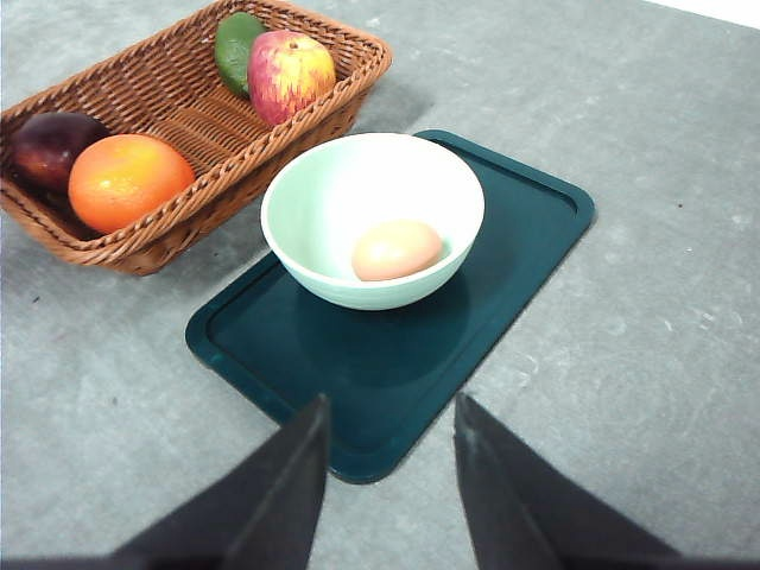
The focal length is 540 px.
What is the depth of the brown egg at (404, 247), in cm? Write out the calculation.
True span ~ 5.7 cm
Opposite edges: (351, 256), (442, 241)
Apparent span = sqrt((442 - 351)**2 + (256 - 241)**2) = 92 px
Distance = focal length * true span / apparent span = 540 * 5.7 / 92 = 33.5 cm
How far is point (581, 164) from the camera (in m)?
0.426
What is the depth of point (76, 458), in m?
0.295
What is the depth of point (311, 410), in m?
0.115
